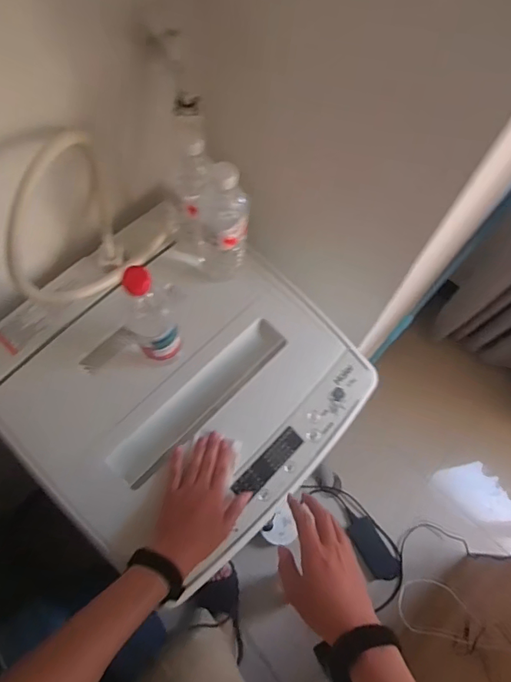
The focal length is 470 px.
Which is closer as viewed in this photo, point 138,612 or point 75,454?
point 138,612

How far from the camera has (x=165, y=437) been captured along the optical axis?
687 mm

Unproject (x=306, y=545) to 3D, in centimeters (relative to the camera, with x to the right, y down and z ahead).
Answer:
(5.7, 22.8, 52.5)

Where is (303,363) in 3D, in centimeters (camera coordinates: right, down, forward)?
(7.7, 3.5, 75.2)

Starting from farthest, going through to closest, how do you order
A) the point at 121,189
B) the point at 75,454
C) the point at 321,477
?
the point at 321,477
the point at 121,189
the point at 75,454

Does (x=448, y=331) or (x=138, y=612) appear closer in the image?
(x=138, y=612)

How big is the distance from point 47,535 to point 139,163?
2.787ft

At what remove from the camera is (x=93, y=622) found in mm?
479

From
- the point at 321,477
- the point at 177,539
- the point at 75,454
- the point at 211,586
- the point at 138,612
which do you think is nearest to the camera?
the point at 138,612

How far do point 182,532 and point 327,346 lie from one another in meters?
0.36

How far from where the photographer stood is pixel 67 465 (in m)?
0.67

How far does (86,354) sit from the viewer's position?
0.73m

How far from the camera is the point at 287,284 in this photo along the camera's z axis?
0.79 m

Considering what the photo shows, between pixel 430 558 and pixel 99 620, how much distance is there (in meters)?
1.30

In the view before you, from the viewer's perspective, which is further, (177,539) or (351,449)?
(351,449)

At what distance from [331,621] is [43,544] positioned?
831mm

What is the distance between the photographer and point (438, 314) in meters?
1.65

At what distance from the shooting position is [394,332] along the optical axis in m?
1.36

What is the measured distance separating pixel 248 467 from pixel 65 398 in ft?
0.96

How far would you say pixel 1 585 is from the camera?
1.02m

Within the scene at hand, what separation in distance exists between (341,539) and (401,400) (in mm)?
1212

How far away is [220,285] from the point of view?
78.6 centimetres

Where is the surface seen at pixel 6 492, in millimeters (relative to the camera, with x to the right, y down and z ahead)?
(-538, 328, 1018)
